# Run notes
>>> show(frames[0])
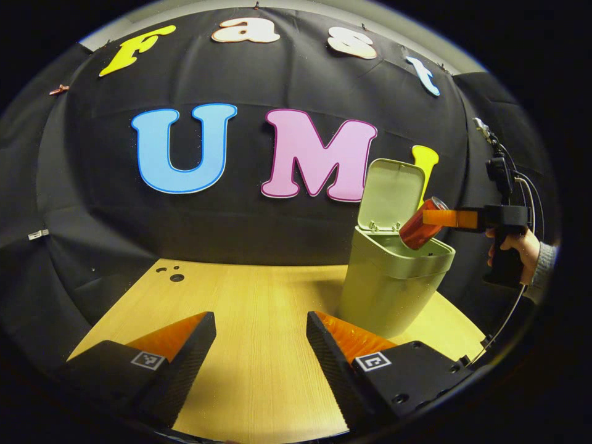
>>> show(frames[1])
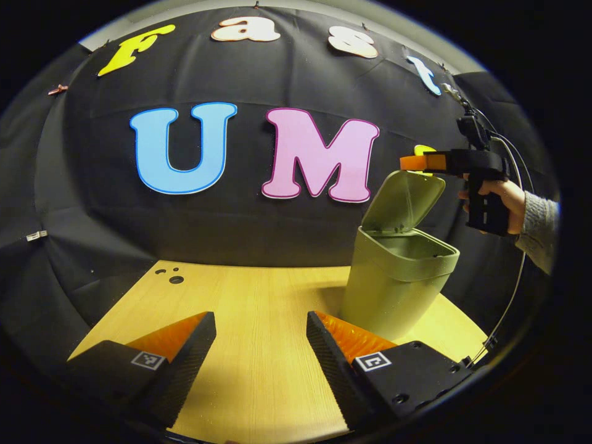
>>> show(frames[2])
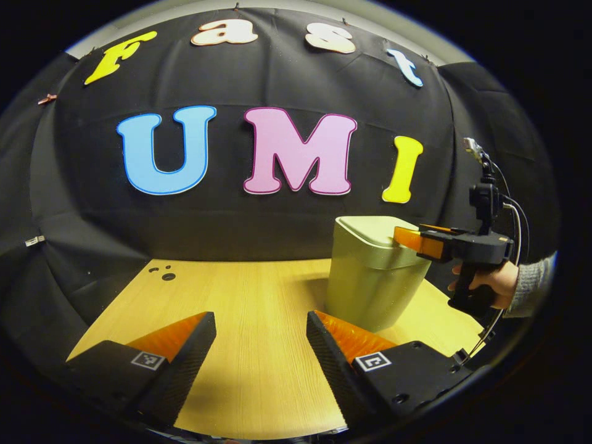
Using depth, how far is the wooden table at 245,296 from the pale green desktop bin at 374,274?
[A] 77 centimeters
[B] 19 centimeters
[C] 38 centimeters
[C] 38 centimeters
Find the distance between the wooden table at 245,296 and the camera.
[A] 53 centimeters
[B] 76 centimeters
[A] 53 centimeters
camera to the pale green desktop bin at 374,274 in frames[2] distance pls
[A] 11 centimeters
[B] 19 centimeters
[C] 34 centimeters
[C] 34 centimeters
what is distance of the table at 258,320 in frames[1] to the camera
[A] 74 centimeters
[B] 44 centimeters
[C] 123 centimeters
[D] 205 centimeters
[B] 44 centimeters
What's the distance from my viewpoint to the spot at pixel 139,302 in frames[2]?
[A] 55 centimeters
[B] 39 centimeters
[B] 39 centimeters
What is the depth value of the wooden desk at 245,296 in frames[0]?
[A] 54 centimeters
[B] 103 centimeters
[A] 54 centimeters
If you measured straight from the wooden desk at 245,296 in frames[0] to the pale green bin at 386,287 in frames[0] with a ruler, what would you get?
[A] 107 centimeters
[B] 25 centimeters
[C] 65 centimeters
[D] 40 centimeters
[D] 40 centimeters
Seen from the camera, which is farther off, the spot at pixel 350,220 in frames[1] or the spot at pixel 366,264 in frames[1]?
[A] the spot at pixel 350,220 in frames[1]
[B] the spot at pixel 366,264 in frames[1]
[A] the spot at pixel 350,220 in frames[1]
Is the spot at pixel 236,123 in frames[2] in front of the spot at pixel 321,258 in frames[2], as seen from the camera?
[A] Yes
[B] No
[A] Yes
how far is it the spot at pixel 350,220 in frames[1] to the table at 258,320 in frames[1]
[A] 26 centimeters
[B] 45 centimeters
[B] 45 centimeters
